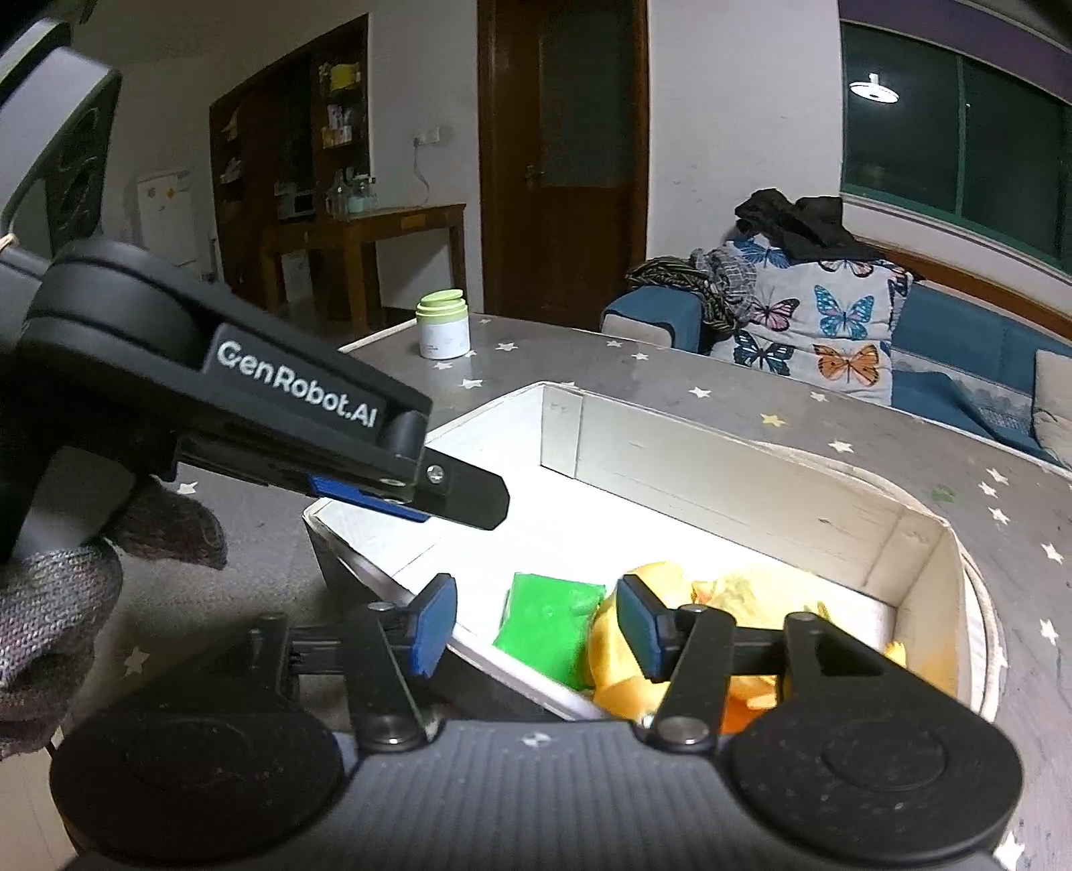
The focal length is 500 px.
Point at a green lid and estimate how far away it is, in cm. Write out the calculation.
Position in the image: (443, 304)
Opposite edges: (416, 311), (464, 302)
Size in the image = √((464 - 416)² + (311 - 302)²) = 49 px
Physical size ≈ 5.8 cm
Distance = focal length · physical size / size in the image = 500 · 5.8 / 49 = 59.2 cm
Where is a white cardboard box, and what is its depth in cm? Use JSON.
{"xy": [738, 470], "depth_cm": 27.6}
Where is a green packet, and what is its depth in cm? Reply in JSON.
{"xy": [550, 627], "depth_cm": 21.4}
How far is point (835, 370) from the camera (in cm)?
129.8
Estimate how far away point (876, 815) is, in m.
0.033
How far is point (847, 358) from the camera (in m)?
1.285
